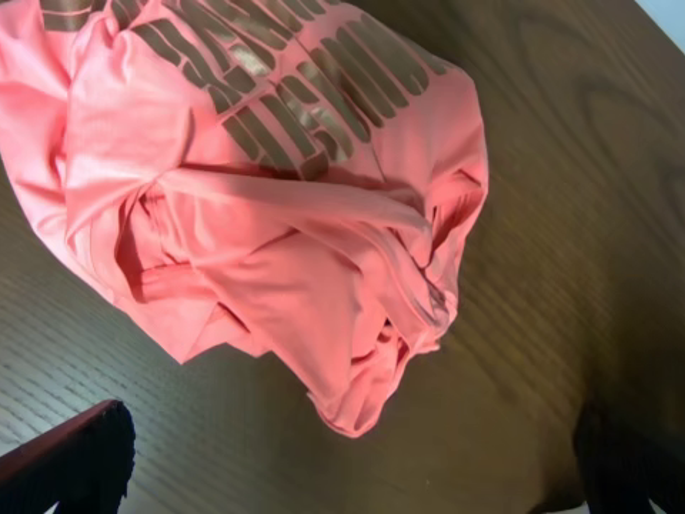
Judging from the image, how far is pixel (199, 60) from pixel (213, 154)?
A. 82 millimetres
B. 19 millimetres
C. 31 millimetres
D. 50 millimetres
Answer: D
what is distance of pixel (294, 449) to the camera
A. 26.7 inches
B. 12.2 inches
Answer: B
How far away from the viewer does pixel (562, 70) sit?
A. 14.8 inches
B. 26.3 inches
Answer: A
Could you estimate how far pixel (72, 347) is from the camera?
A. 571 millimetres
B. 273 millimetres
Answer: B
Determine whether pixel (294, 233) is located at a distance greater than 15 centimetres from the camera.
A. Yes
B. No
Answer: A
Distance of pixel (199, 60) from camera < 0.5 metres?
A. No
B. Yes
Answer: B
